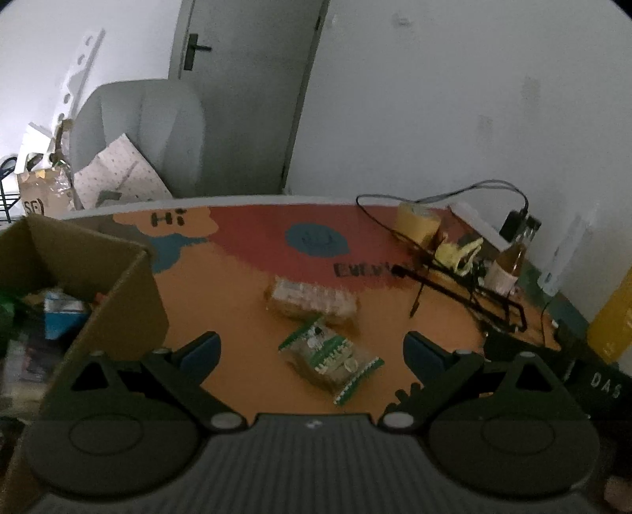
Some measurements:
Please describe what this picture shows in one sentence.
The picture shows a robot gripper's view of a table with a colourful cartoon-patterned cover, on which packaged items, a cardboard box, a bottle and cables are placed, with a grey chair and a door in the background.

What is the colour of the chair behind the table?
Grey.

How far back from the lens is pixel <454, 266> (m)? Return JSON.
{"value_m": 0.421}

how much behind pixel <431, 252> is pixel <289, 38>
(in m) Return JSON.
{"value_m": 0.964}

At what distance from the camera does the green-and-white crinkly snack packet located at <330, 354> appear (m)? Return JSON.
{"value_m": 0.241}

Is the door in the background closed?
Yes, the door in the background is closed.

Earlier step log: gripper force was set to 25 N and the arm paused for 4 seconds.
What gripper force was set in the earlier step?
The gripper force was set to 25 N.

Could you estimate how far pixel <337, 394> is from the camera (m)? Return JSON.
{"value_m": 0.226}

